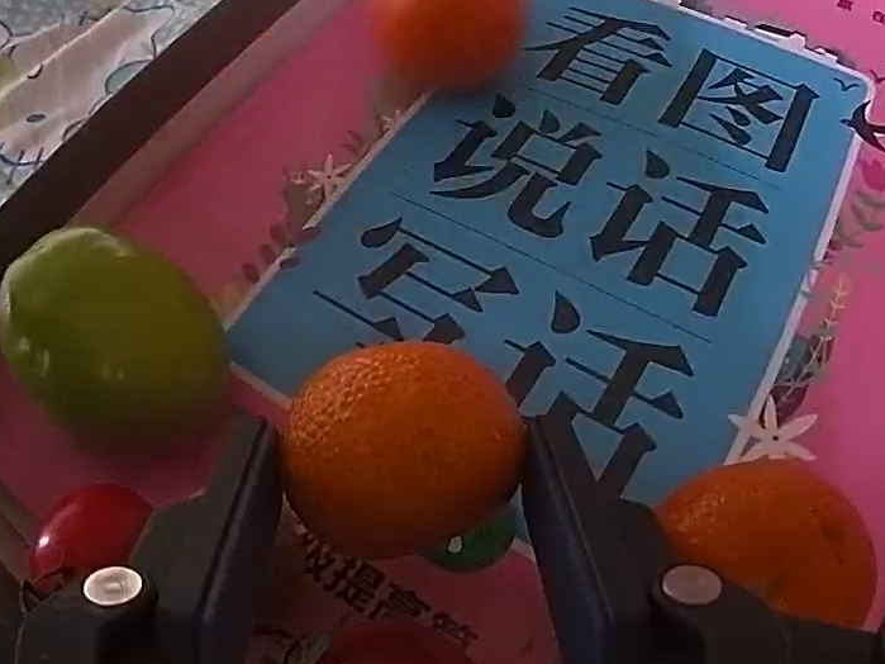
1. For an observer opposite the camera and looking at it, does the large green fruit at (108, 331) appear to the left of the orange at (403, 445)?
no
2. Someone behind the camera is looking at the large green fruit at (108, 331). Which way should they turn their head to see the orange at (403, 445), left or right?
right
